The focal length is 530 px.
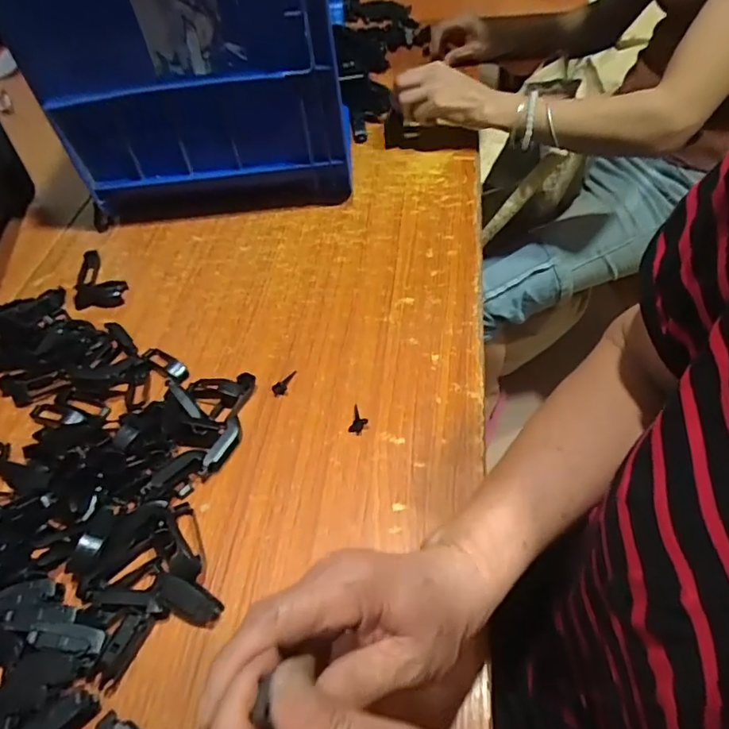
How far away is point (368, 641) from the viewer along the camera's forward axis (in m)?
0.244

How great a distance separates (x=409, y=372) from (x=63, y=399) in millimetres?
310

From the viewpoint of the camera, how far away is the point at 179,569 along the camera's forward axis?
35.8cm

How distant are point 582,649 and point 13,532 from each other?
386 millimetres

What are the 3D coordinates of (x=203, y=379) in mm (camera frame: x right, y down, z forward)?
(-144, 13, 477)

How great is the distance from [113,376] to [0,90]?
2.467 feet

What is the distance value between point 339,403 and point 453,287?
171mm

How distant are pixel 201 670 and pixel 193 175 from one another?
48.9cm

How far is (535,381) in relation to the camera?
1124 millimetres

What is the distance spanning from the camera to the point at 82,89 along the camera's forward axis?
53.3cm

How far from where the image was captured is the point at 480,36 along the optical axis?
0.793m

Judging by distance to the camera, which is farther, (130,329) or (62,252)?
(62,252)

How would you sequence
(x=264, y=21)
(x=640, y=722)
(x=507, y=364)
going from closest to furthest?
1. (x=640, y=722)
2. (x=264, y=21)
3. (x=507, y=364)

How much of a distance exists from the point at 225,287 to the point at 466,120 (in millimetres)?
356

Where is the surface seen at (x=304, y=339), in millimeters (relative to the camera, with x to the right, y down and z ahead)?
(-57, -24, 506)

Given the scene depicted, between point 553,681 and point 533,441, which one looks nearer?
point 533,441

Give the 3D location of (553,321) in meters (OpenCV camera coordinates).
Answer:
(0.341, -0.078, 0.962)

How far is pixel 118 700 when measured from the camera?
329 mm

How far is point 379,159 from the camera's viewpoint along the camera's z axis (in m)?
0.678

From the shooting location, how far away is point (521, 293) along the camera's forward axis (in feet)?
2.447

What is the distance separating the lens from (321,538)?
0.384 m

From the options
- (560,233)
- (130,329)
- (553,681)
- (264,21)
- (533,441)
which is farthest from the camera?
(560,233)

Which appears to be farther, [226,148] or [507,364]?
[507,364]
